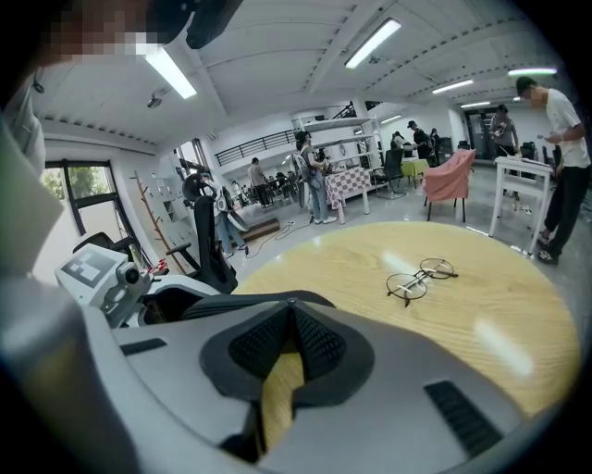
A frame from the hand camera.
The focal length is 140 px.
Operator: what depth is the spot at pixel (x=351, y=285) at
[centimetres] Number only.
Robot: 21.0
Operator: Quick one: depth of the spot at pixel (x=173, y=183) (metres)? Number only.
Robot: 2.413
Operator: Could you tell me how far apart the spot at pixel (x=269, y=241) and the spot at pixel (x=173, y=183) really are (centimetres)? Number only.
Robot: 251.7
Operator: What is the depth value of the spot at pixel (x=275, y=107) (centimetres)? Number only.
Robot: 276.6
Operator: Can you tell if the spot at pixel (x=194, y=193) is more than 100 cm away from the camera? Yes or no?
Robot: No.
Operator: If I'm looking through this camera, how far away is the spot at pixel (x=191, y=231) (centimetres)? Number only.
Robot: 272.0
